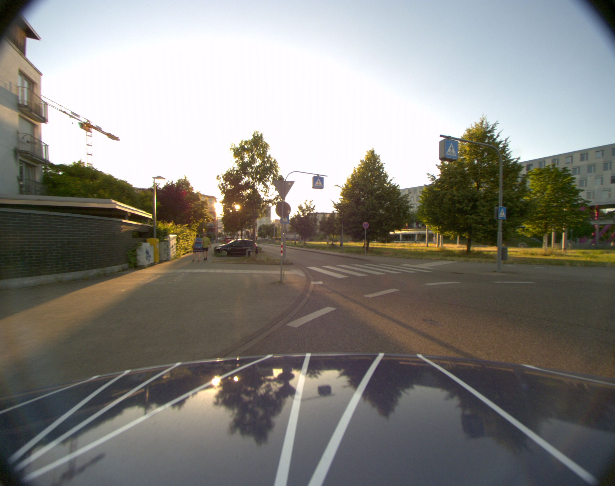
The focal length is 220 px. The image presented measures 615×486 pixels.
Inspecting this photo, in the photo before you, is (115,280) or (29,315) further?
(115,280)

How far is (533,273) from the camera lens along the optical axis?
10.6 metres

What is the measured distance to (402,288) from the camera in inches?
301

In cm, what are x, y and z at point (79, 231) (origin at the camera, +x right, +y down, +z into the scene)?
(-696, -41, 657)

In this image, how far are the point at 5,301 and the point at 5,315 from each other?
4.18 feet

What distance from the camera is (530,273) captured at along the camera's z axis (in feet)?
35.1

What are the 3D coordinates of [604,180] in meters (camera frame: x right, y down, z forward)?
(81.08, -17.70, 59.19)

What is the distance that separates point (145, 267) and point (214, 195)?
76.0m

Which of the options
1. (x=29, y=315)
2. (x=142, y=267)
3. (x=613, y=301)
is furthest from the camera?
(x=142, y=267)

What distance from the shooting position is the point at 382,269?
12499 mm

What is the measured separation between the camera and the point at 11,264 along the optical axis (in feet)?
17.3

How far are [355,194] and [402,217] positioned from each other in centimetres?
520

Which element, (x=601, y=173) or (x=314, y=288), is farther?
(x=601, y=173)

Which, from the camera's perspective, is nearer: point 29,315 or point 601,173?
point 29,315

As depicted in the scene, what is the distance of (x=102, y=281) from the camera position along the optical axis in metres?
7.16

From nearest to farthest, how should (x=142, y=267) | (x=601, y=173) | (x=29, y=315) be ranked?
1. (x=29, y=315)
2. (x=142, y=267)
3. (x=601, y=173)

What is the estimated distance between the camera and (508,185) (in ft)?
50.1

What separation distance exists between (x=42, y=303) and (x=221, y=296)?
3722 mm

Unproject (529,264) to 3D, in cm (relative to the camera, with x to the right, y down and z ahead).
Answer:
(1349, 118, 1319)

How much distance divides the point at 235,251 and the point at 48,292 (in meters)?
12.3

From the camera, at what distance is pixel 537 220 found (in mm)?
19946

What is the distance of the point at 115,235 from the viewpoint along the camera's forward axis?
8034 mm

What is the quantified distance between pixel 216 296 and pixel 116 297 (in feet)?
7.84
